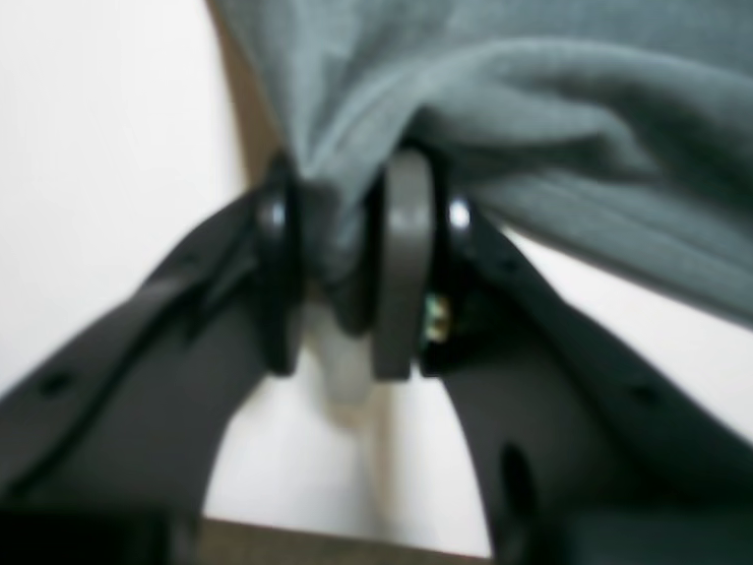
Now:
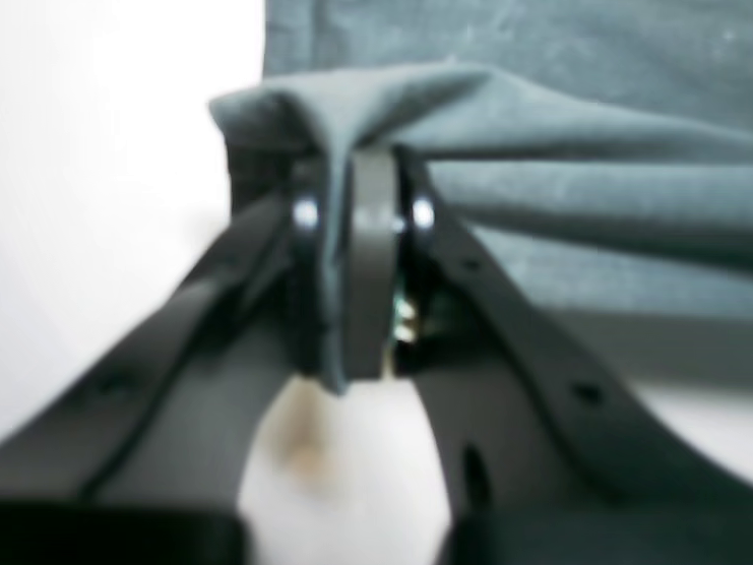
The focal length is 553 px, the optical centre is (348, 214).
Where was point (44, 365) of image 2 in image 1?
out of view
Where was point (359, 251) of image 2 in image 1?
moved
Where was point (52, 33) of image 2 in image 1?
out of view
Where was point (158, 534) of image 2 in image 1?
on the gripper
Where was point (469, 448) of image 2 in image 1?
on the gripper
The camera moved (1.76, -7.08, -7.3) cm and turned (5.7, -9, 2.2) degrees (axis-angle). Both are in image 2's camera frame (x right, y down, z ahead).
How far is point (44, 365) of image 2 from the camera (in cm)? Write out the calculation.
Same point in image 1: out of view, so can't triangulate
Depth ≈ 20.0 cm
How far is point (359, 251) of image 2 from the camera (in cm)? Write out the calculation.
Same point in image 1: it moved, so can't triangulate
Depth ≈ 9.6 cm
